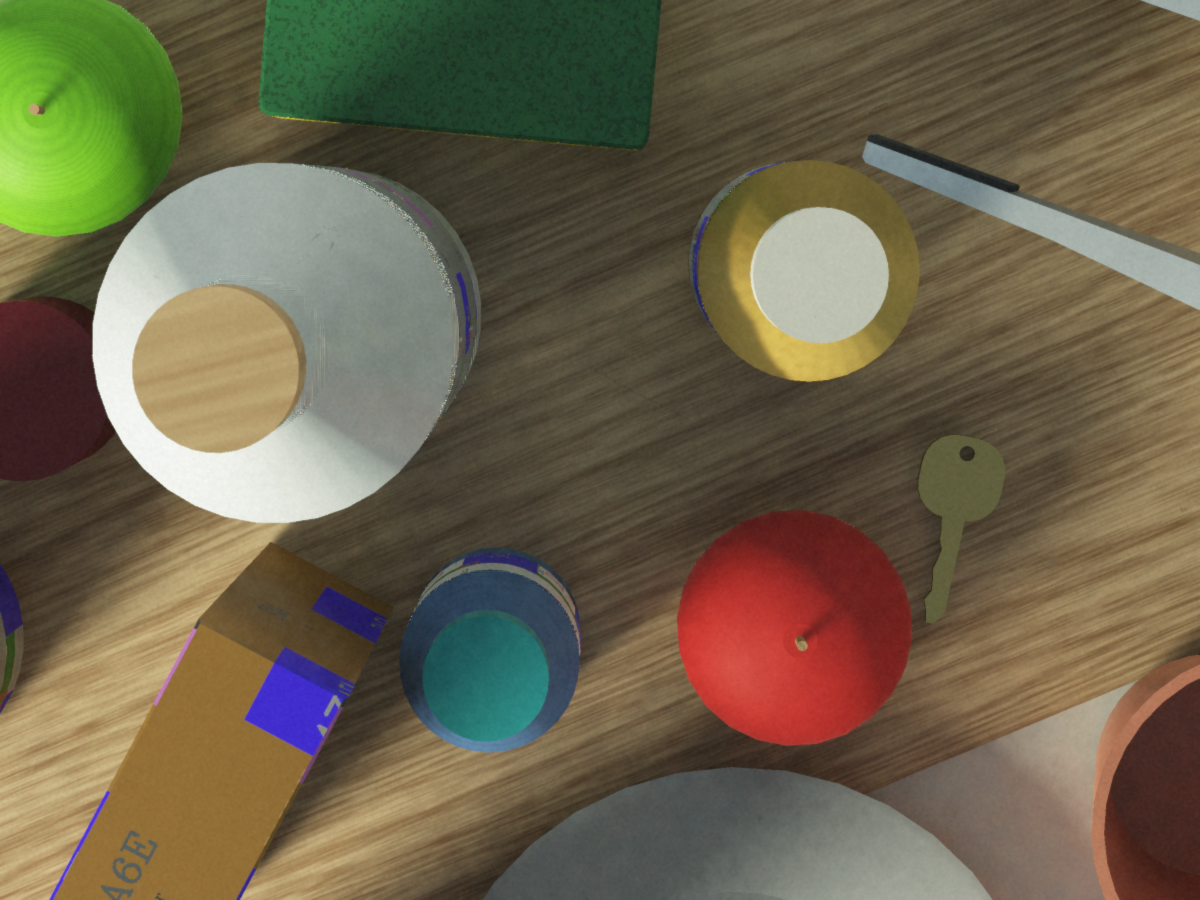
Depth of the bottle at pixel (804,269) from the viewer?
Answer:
80.6 cm
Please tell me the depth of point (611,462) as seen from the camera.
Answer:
95.7 cm
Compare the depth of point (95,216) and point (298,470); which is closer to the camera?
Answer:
point (298,470)
